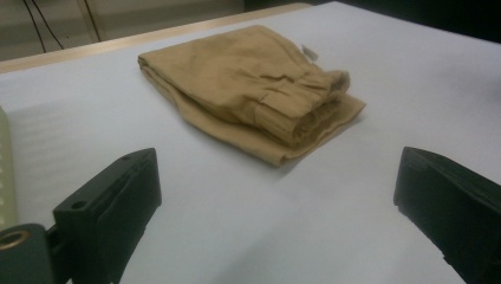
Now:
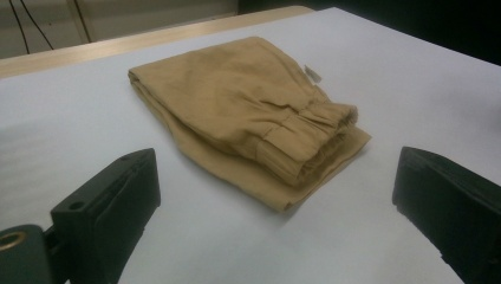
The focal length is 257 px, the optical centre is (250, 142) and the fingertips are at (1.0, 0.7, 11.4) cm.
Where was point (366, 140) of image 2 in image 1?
[361, 106]
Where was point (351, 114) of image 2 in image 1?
[343, 78]
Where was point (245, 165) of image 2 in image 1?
[245, 130]
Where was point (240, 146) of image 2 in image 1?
[239, 111]
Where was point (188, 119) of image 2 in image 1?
[192, 91]
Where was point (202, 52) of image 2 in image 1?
[206, 40]
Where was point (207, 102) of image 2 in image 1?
[210, 81]
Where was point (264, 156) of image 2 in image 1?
[261, 118]
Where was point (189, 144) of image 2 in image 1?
[193, 114]
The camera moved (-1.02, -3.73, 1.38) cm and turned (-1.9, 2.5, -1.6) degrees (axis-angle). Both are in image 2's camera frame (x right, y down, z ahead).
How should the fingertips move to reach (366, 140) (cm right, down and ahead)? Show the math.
Match in image 1: (361, 106)
Lens distortion: small
Corrected for the turn = (361, 106) rotated by (1.9, -2.5, 1.6) degrees = (350, 101)
Shift in y = 101 - 140 = -39 px
Pixels from centre = 101 - 142 = -41 px
Depth = (focal length * move down - pixels from centre * move ahead) / shift = (257 * (-3.73) - (-41) * 1.38) / (-39) = (-958.61 - (-56.58)) / (-39) = -902.03 / (-39) = 23.1 cm
Right of the camera = (x - centre x) * depth / focal length = (366 - 250) * 23.1 / 257 = 10.4 cm
Down from the camera = (y - centre y) * depth / focal length = (140 - 142) * 23.1 / 257 = -0.2 cm
Offset = (right, down, depth) - fingertips = (10.4, -0.2, 23.1) - (1.0, 0.7, 11.4) = (9.4, -0.9, 11.7) cm
If I closed now, would that point be between the fingertips? no
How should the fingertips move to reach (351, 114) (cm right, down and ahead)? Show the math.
Match in image 1: (343, 78)
Lens distortion: small
Corrected for the turn = (343, 78) rotated by (1.9, -2.5, 1.6) degrees = (333, 72)
Shift in y = 72 - 114 = -42 px
Pixels from centre = 72 - 142 = -70 px
Depth = (focal length * move down - pixels from centre * move ahead) / shift = (257 * (-3.73) - (-70) * 1.38) / (-42) = (-958.61 - (-96.6)) / (-42) = -862.01 / (-42) = 20.5 cm
Right of the camera = (x - centre x) * depth / focal length = (351 - 250) * 20.5 / 257 = 8.1 cm
Down from the camera = (y - centre y) * depth / focal length = (114 - 142) * 20.5 / 257 = -2.2 cm
Offset = (right, down, depth) - fingertips = (8.1, -2.2, 20.5) - (1.0, 0.7, 11.4) = (7.1, -2.9, 9.1) cm
If I closed now, would that point be between the fingertips? no
